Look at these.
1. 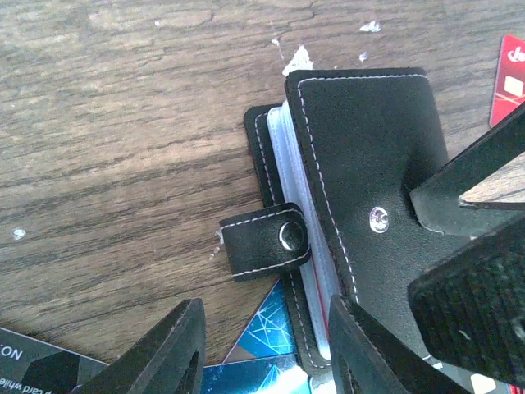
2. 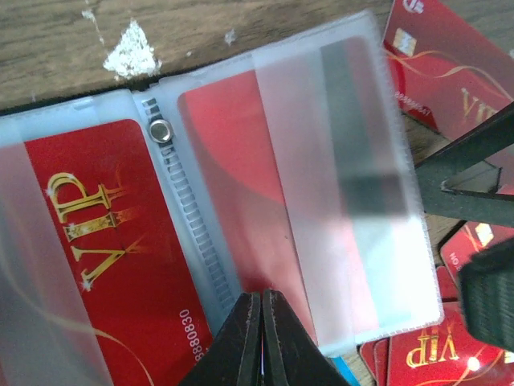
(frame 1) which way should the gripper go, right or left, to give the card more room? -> Left
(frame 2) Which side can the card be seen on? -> Left
